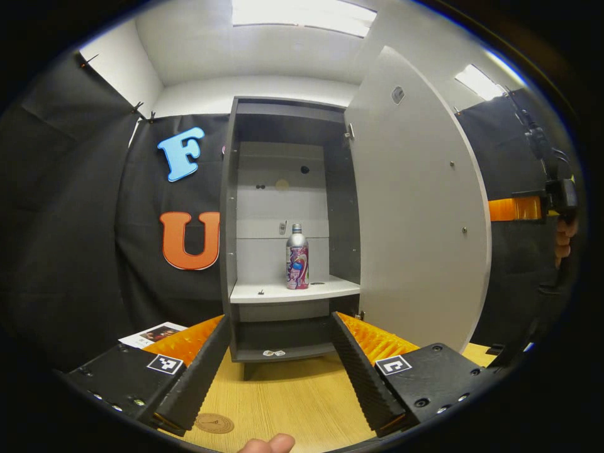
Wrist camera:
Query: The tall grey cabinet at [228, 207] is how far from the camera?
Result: The tall grey cabinet at [228, 207] appears at a camera distance of 45.5 cm.
